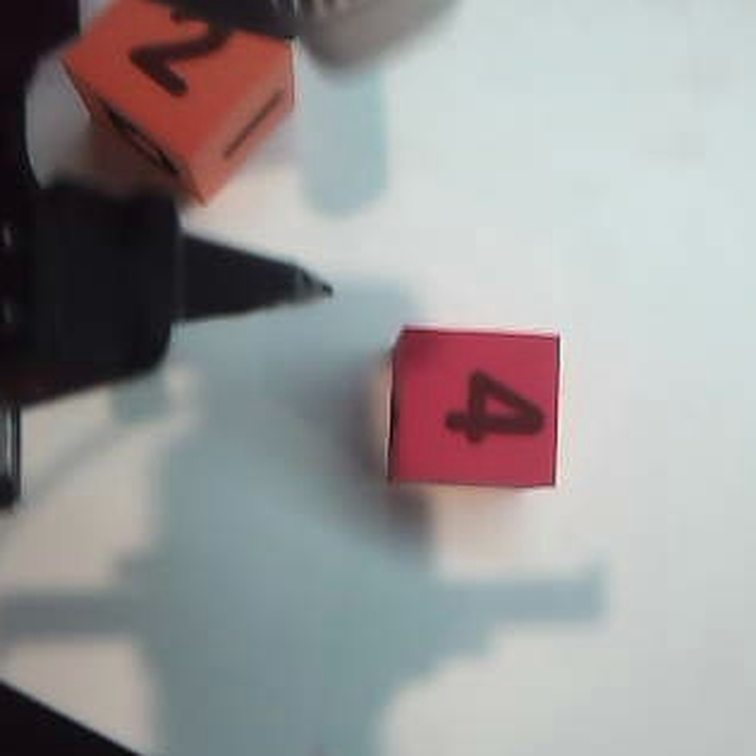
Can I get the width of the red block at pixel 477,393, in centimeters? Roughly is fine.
approximately 5 cm
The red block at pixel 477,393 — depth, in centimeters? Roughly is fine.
approximately 34 cm
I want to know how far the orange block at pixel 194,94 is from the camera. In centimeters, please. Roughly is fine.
approximately 34 cm
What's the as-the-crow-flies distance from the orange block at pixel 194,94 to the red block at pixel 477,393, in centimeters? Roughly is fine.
approximately 13 cm
